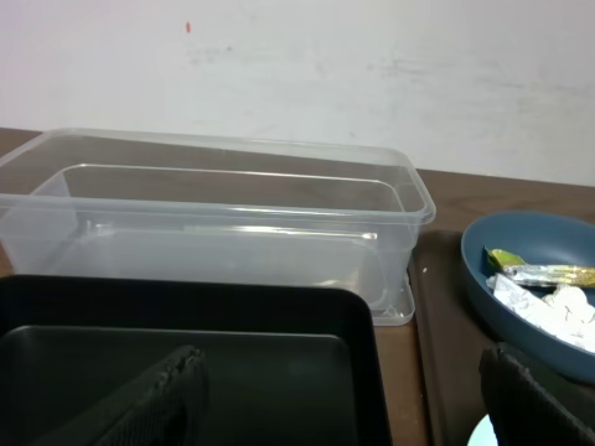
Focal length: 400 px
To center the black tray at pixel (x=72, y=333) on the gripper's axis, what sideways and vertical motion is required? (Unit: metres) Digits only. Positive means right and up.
(-0.196, -0.128)

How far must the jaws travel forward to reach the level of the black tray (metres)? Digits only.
0.154

